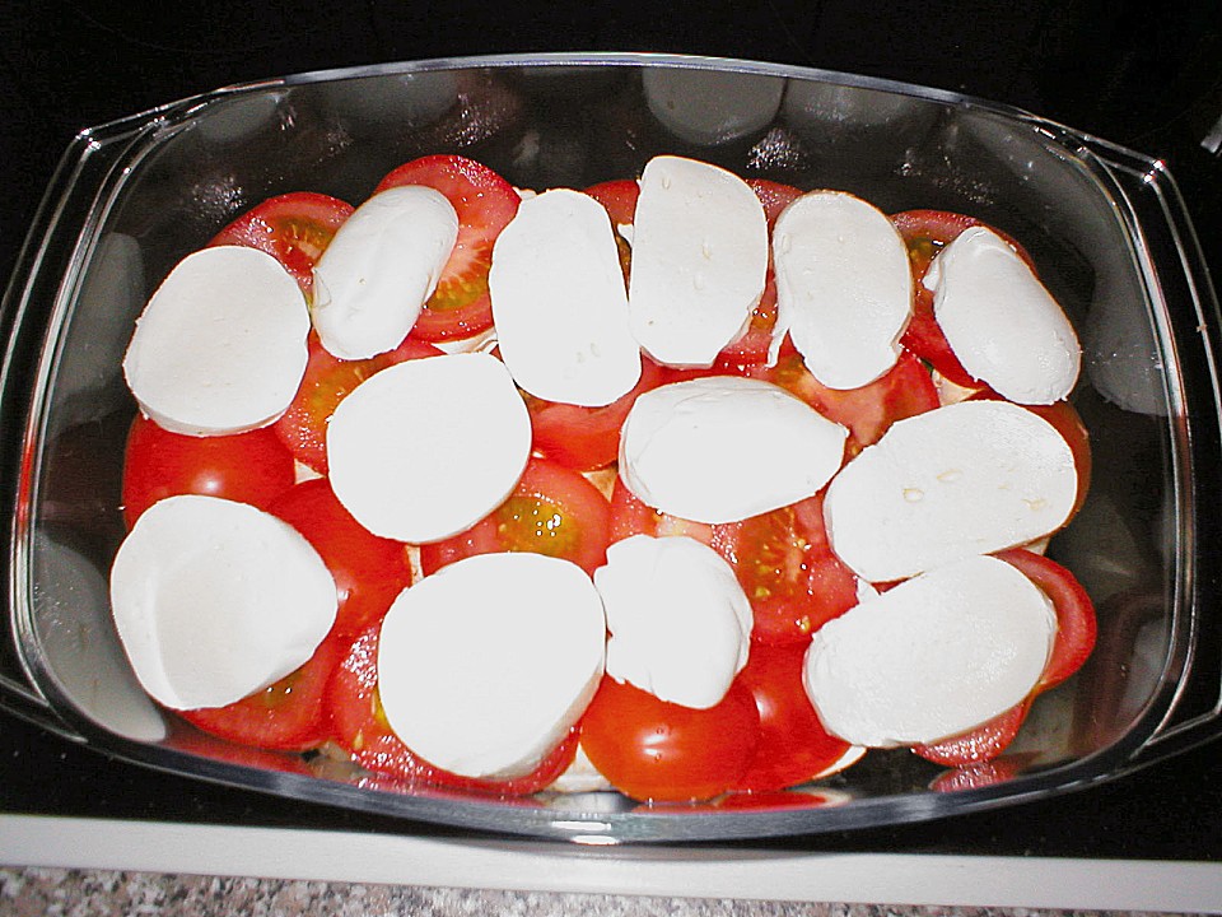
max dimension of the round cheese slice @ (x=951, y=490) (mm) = 69
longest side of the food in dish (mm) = 259
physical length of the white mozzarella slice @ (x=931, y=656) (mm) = 67
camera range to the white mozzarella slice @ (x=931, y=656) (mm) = 330
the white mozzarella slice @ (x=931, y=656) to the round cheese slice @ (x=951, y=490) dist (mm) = 45
